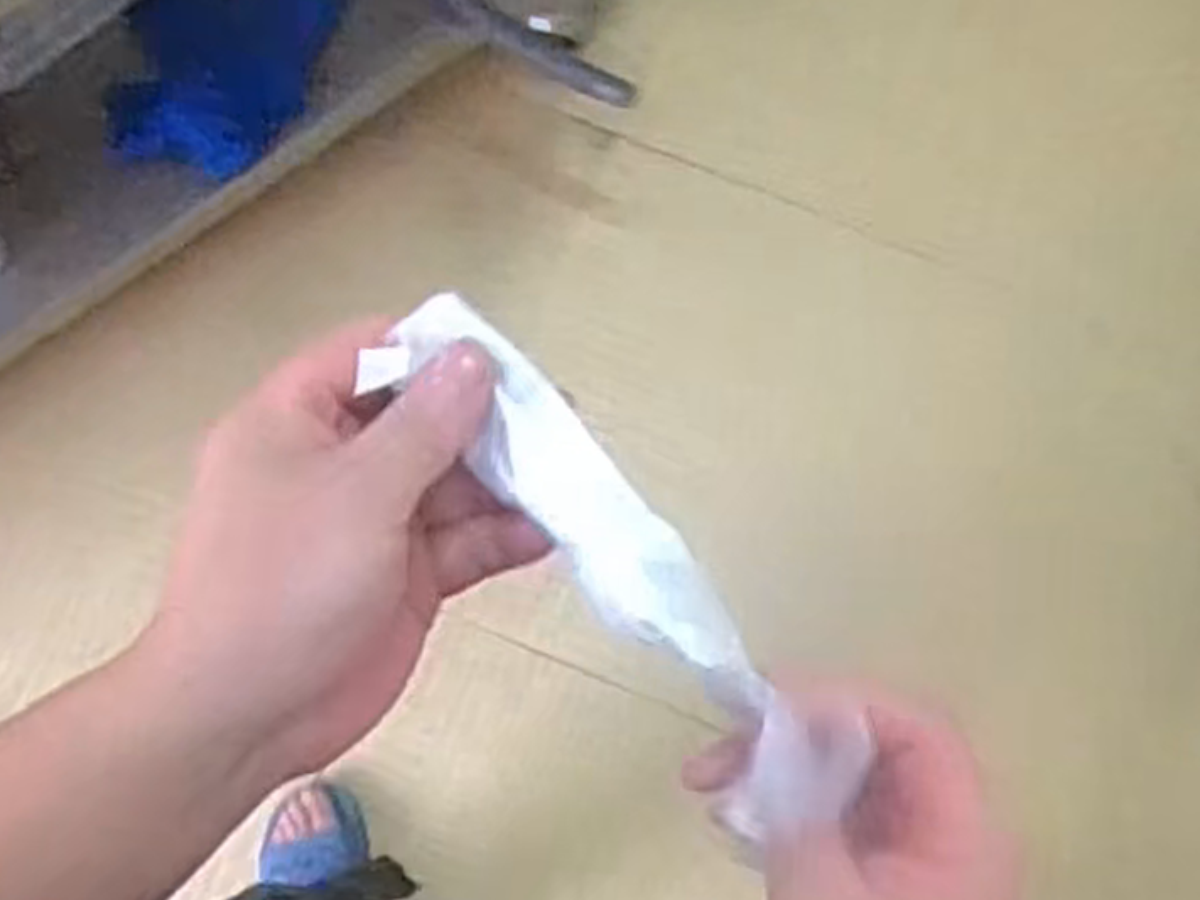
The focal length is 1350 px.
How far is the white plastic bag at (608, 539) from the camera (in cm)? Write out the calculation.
Endpoints: (391, 328), (836, 822)
Real size ≈ 17.9 cm
Size in pixels = √((836 − 391)² + (822 − 328)²) = 665 px
Distance = focal length × real size ÷ size in pixels = 1350 × 17.9 ÷ 665 = 36.3 cm
